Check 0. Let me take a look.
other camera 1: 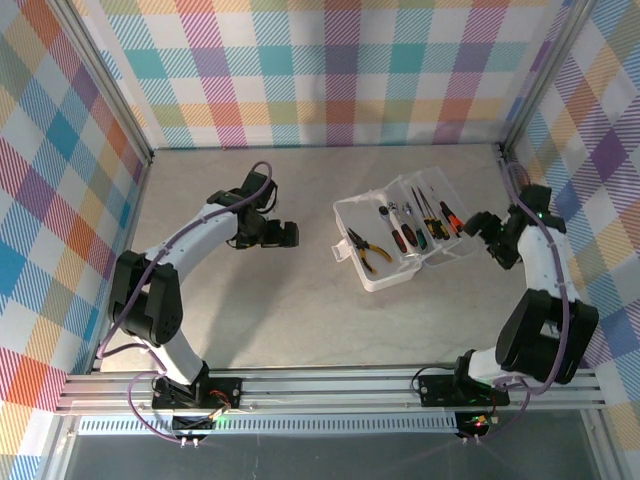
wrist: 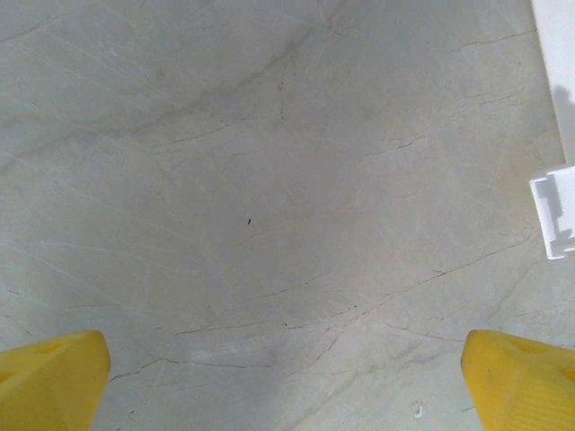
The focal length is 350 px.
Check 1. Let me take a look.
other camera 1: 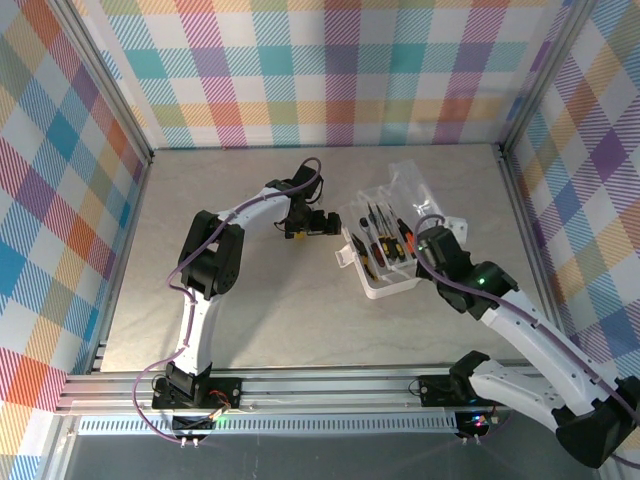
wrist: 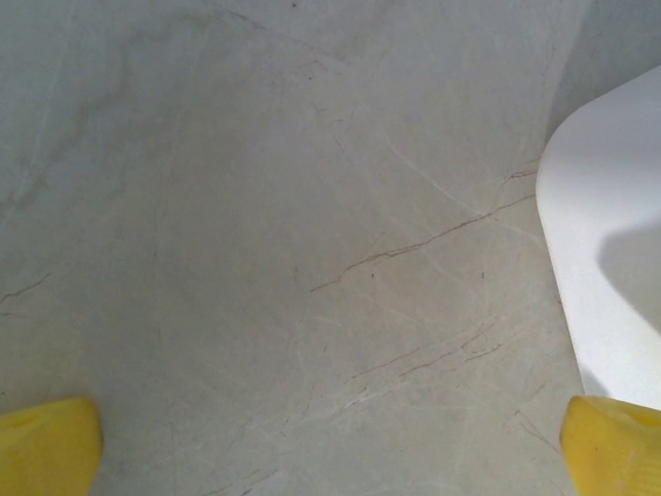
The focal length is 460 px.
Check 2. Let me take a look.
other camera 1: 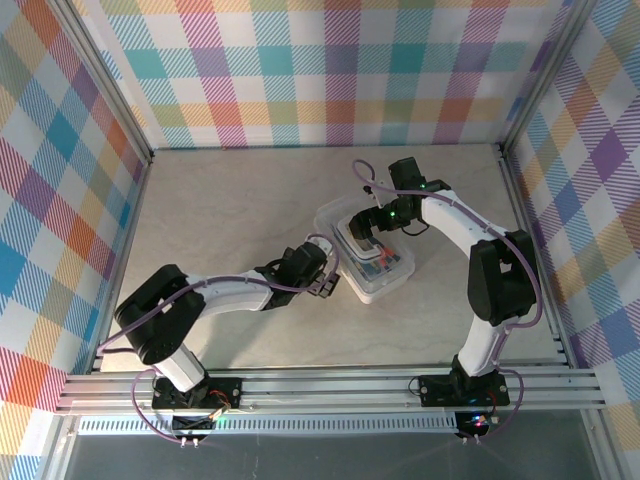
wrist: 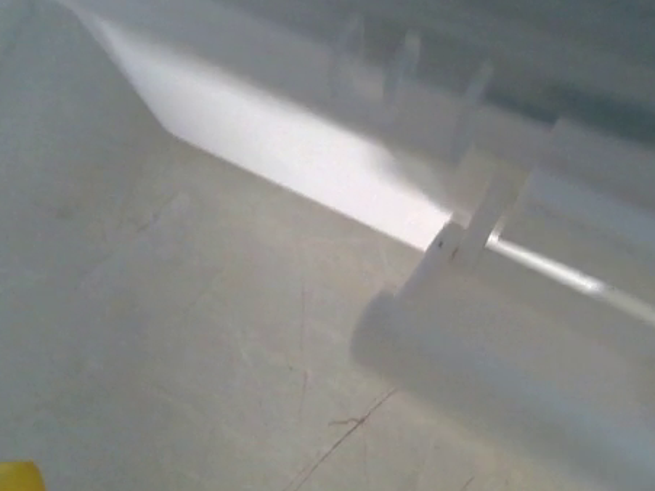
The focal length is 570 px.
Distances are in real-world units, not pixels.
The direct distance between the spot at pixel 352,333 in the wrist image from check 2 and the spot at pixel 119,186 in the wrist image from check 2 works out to 81 millimetres.
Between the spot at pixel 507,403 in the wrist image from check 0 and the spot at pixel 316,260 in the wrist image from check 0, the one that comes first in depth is the spot at pixel 507,403 in the wrist image from check 0.
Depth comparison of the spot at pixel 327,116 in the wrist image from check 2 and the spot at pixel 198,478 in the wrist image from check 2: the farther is the spot at pixel 198,478 in the wrist image from check 2.
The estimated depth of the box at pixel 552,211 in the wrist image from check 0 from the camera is 183 millimetres.
